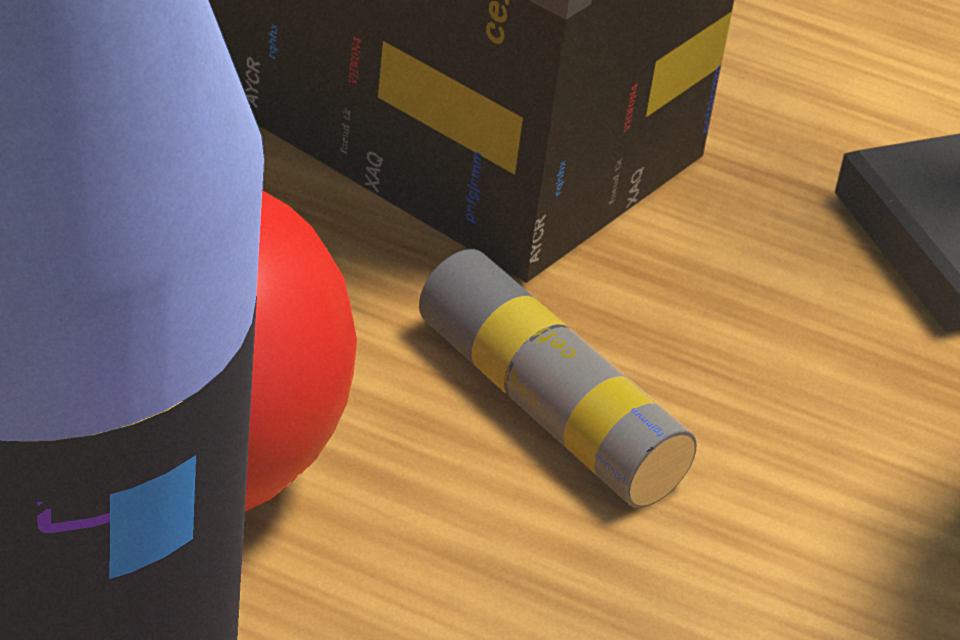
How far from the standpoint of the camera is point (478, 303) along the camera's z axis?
484mm

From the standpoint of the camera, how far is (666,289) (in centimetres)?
52.1

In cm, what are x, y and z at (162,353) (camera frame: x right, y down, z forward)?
(-3.9, 0.4, 30.0)

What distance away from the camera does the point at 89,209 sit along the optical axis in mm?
284

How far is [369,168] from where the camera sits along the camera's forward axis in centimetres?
53.2

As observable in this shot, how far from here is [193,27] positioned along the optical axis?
0.290 meters

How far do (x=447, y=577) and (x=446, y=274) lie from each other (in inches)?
2.77

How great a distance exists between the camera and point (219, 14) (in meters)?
0.540

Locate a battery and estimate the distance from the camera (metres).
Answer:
(558, 378), 0.470 metres

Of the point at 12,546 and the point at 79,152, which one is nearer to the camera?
the point at 79,152

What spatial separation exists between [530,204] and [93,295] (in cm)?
22.5

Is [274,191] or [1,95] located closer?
[1,95]

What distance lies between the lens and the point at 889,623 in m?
0.451

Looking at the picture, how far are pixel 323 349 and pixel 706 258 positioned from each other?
0.130 m

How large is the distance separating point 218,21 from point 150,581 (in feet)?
0.786

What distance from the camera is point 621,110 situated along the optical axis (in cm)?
51.2

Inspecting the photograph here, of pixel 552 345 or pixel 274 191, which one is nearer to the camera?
pixel 552 345

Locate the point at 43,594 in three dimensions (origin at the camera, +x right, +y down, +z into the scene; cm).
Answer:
(-5.7, 3.6, 31.8)
